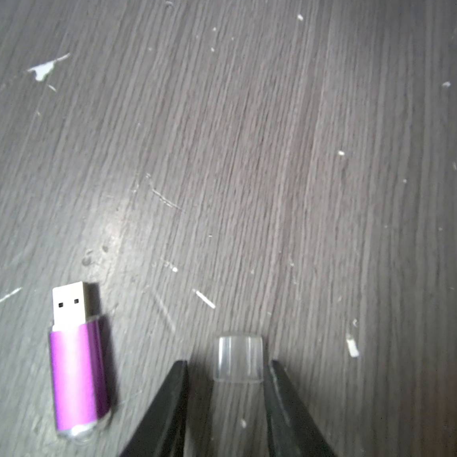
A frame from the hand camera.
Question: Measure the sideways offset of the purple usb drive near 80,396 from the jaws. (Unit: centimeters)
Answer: Roughly 5.3 cm left for the purple usb drive near 80,396.

